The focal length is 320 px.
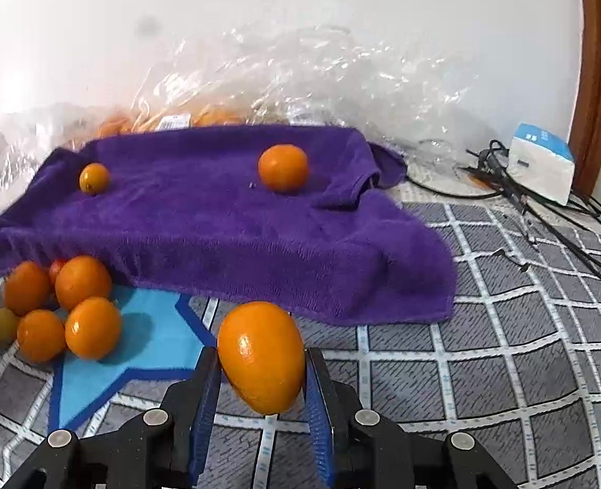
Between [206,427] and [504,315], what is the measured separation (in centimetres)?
17.6

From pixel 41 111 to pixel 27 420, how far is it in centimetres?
45.1

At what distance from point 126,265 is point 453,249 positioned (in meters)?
0.223

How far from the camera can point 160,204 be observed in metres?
0.258

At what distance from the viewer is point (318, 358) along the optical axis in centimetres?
10.5

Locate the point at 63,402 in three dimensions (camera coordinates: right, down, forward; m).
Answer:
(-0.122, 0.081, 0.119)

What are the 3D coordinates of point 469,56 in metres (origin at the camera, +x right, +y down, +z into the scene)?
(0.255, -0.279, 0.366)

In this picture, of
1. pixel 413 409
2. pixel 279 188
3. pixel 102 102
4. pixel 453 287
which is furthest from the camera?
pixel 102 102

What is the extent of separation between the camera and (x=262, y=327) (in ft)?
0.347

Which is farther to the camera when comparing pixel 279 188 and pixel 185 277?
pixel 279 188

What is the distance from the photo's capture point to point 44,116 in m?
0.340

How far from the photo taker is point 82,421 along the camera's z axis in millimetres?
112

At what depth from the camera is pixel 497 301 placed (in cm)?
17.5

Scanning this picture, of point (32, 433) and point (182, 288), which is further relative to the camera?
point (182, 288)

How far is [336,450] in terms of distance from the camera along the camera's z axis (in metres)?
0.066

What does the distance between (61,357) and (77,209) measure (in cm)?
17.5

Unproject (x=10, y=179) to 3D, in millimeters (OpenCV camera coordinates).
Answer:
(-395, -105, 305)

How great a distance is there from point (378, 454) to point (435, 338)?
0.112m

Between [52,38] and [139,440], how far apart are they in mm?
686

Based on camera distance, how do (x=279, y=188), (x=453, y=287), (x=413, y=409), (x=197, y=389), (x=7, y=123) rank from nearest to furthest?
1. (x=197, y=389)
2. (x=413, y=409)
3. (x=453, y=287)
4. (x=279, y=188)
5. (x=7, y=123)

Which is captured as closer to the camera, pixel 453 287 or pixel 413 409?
pixel 413 409

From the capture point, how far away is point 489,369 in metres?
0.139

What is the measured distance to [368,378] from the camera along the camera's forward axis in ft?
0.465
